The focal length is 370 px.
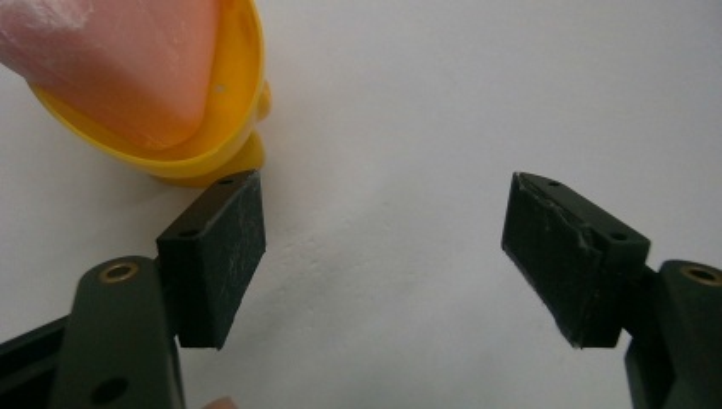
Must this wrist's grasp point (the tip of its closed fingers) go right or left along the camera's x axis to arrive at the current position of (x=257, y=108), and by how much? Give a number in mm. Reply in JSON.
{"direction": "left", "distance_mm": 38}

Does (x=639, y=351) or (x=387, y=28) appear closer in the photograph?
(x=639, y=351)

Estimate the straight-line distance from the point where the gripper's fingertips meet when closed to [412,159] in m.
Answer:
0.08

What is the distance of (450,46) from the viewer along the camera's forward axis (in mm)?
224

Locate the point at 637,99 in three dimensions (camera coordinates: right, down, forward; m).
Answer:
(0.175, -0.067, 0.232)

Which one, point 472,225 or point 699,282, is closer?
point 699,282

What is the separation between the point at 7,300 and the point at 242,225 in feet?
0.33

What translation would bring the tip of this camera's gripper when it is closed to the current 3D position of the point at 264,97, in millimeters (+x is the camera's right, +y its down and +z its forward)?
(-37, -31, 15)

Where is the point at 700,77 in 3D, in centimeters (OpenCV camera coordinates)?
(23.3, -8.7, 25.2)

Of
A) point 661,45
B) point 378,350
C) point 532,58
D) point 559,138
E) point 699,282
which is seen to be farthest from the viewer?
point 661,45

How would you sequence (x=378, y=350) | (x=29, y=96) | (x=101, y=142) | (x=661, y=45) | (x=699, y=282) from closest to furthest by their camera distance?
1. (x=699, y=282)
2. (x=101, y=142)
3. (x=378, y=350)
4. (x=29, y=96)
5. (x=661, y=45)

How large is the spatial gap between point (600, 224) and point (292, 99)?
148mm

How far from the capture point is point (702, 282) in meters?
0.07

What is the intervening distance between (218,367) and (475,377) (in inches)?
3.68

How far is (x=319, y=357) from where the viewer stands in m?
0.13

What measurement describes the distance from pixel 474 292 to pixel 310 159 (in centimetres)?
9.2

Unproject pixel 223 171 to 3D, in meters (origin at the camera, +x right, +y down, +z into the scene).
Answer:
(-0.054, -0.013, 0.146)

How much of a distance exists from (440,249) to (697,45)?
274mm

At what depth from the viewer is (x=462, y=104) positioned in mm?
203

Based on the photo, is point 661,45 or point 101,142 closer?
point 101,142

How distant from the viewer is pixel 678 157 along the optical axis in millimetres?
215

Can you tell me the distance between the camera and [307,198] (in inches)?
6.34

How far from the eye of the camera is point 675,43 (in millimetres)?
266

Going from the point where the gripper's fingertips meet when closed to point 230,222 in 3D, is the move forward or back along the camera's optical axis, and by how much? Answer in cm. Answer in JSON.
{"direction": "back", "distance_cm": 2.1}

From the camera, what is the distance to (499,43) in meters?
0.23

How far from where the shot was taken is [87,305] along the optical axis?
0.06 m
